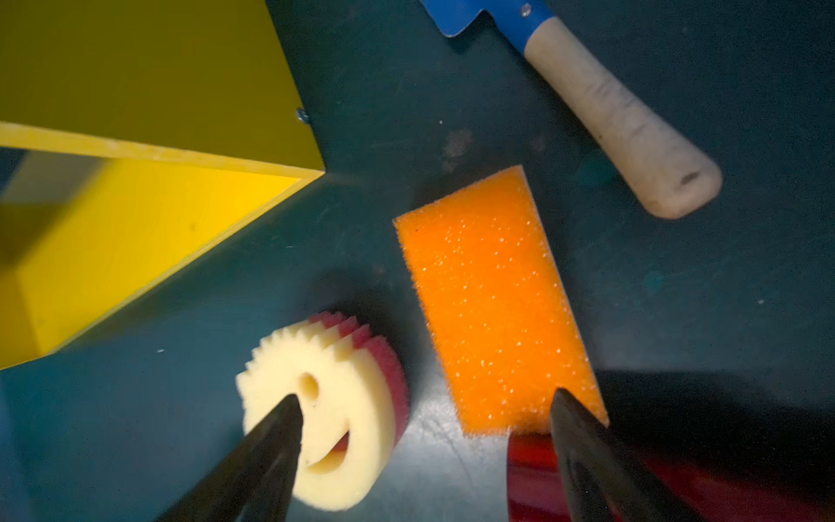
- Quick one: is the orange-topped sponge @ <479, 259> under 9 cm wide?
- Yes
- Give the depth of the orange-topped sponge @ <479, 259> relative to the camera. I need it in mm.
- About 143 mm
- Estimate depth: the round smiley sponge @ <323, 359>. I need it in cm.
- About 15.9 cm
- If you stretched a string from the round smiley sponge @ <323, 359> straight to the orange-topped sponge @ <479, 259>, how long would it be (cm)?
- About 9.9 cm
